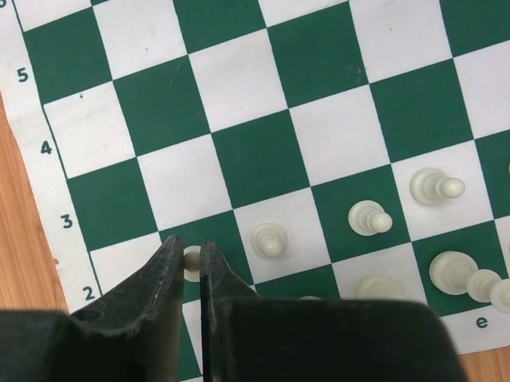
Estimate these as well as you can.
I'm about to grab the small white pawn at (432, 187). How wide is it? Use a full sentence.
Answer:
The small white pawn at (432, 187) has a width of 1.5 cm.
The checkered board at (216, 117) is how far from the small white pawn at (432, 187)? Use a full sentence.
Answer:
The straight-line distance between the small white pawn at (432, 187) and the checkered board at (216, 117) is 10.1 cm.
